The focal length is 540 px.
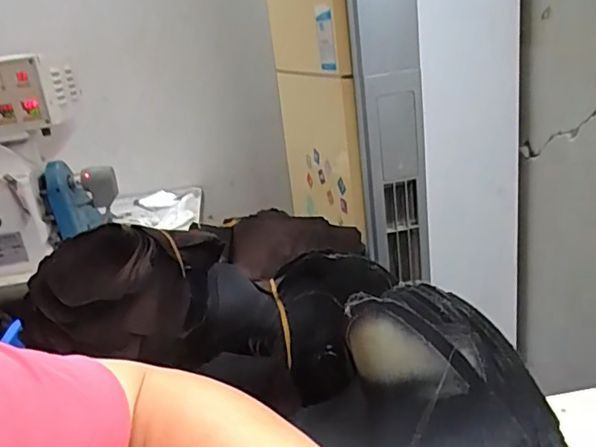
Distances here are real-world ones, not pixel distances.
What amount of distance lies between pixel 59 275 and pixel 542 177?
2.709 ft

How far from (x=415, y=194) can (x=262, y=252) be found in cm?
31.2

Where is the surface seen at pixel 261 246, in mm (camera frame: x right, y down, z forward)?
(-56, 35, 832)

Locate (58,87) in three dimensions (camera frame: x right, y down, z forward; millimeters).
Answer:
(-512, -290, 1149)

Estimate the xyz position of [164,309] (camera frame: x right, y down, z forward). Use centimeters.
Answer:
(-15.7, 10.1, 63.6)

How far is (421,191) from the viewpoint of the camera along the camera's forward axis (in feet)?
3.127

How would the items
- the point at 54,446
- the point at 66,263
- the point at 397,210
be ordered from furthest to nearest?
1. the point at 397,210
2. the point at 66,263
3. the point at 54,446

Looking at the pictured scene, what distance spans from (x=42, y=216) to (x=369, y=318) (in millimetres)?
890

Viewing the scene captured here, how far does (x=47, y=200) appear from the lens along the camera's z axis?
43.75 inches

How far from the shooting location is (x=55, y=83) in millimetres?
1131

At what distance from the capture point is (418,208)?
99.8cm

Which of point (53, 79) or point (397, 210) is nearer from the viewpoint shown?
point (397, 210)

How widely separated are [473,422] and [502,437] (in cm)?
2.4

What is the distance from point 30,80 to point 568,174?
1008mm

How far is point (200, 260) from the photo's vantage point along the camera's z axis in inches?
28.29

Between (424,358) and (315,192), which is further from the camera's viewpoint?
(315,192)

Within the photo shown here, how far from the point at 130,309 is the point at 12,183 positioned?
59.3 centimetres

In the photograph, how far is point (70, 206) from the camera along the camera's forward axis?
3.805 ft

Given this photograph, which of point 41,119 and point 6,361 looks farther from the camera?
point 41,119

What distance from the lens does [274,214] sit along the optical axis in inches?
34.88

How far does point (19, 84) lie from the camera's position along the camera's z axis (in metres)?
1.044

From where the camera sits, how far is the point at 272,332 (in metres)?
0.561

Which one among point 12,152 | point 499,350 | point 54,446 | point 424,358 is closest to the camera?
point 54,446
